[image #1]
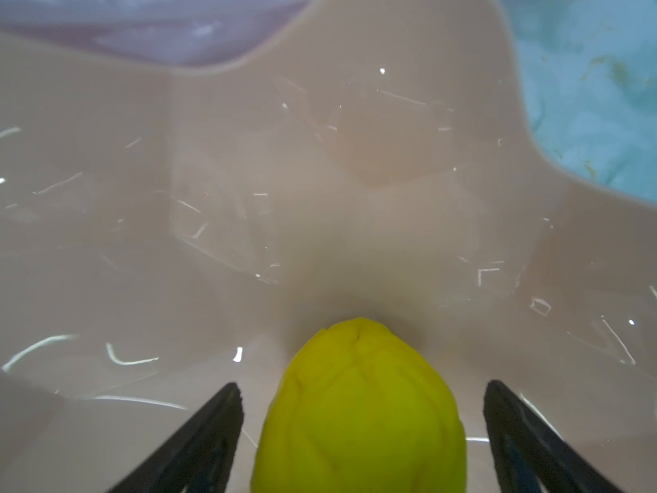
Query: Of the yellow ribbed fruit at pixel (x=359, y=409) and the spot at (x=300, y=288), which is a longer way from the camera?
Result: the spot at (x=300, y=288)
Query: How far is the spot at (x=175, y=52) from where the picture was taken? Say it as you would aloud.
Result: ten centimetres
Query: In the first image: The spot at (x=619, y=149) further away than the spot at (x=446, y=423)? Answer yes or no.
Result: yes
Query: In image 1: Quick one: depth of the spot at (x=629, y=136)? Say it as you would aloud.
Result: eleven centimetres
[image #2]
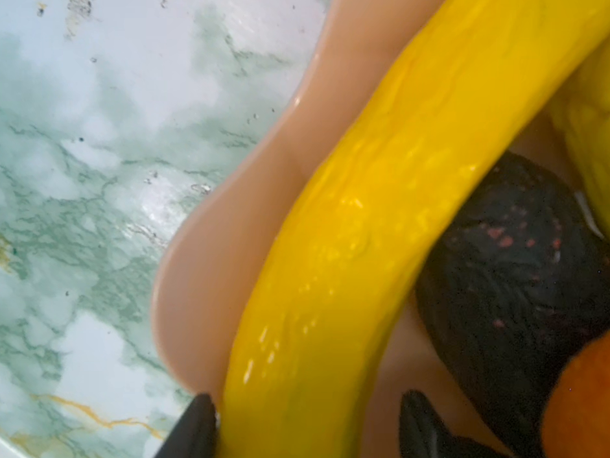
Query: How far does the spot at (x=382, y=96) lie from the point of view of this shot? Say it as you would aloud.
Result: seven centimetres
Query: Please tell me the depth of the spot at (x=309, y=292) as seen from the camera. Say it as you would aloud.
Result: eight centimetres
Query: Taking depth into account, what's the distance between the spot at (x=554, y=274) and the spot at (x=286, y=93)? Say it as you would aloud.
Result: nine centimetres
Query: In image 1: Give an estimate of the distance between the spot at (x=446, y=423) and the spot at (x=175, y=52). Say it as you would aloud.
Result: fourteen centimetres
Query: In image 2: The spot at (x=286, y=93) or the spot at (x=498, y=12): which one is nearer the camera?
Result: the spot at (x=498, y=12)
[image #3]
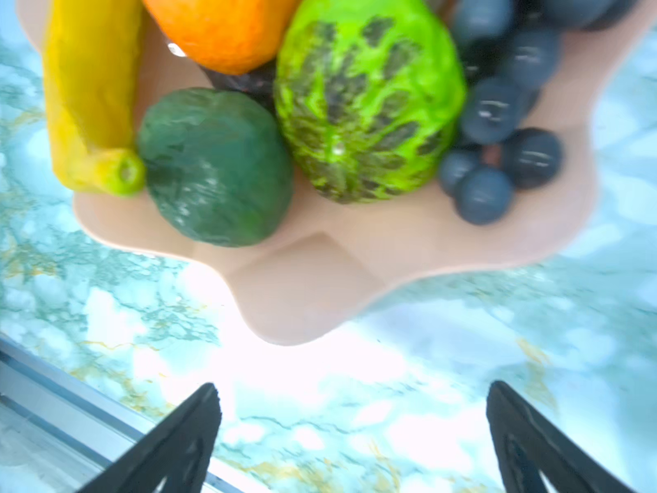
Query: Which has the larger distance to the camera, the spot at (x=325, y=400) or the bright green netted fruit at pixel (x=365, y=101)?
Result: the spot at (x=325, y=400)
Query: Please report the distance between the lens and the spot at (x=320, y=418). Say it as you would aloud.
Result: seventeen centimetres
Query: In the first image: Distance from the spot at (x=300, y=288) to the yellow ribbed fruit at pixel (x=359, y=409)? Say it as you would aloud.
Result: five centimetres
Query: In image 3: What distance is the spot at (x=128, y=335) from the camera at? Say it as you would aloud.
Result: twenty-one centimetres
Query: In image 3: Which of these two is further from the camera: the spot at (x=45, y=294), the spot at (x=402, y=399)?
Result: the spot at (x=45, y=294)
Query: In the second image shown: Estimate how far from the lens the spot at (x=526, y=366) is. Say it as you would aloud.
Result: ten centimetres
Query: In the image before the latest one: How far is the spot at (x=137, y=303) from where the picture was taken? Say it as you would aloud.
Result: seventeen centimetres
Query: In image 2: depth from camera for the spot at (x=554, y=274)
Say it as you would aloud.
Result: nine centimetres
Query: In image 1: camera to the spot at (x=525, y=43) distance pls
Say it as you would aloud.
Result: eleven centimetres
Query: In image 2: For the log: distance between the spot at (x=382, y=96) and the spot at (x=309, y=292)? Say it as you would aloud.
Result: three centimetres
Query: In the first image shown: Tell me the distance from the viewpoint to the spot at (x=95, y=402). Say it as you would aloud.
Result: twelve centimetres
